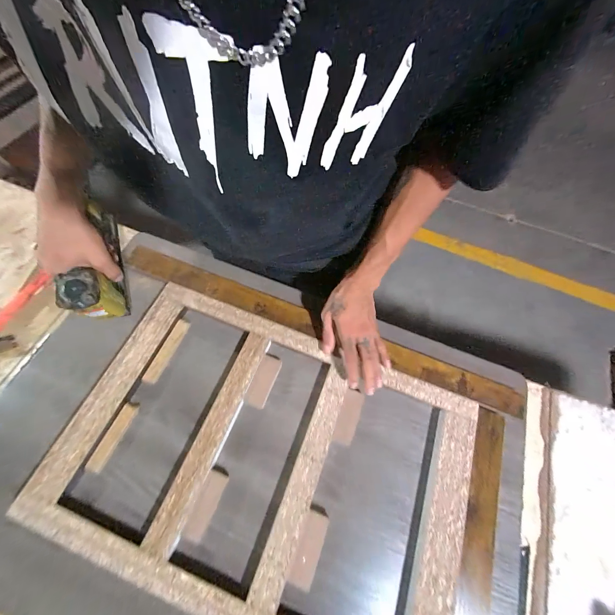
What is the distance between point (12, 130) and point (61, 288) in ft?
5.49

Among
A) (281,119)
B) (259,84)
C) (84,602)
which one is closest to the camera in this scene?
(259,84)

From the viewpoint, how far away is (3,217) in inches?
23.17

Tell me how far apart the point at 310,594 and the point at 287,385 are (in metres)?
0.26

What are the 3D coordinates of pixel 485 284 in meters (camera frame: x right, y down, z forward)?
(0.788, -0.102, 1.220)

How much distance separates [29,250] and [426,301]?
1.35m

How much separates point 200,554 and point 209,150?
1.550ft

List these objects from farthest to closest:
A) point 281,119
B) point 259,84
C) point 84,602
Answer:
1. point 84,602
2. point 281,119
3. point 259,84

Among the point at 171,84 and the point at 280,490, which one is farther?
the point at 280,490

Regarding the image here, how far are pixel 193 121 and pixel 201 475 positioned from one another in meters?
0.42

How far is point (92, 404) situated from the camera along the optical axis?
0.41 metres

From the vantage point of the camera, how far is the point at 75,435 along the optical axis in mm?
390

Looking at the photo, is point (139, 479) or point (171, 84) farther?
point (139, 479)

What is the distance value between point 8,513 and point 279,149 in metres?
0.54

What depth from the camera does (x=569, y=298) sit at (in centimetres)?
129.7

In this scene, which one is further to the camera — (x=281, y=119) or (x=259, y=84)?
(x=281, y=119)

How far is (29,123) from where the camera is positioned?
136.3 cm

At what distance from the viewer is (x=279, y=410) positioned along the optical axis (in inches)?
17.37

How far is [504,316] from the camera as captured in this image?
3.797 ft

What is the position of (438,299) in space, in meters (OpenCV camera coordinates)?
(0.608, -0.037, 1.285)

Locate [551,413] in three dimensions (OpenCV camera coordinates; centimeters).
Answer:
(40.9, 17.8, 46.2)

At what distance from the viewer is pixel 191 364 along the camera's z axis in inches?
18.21

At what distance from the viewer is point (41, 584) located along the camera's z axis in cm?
34.8
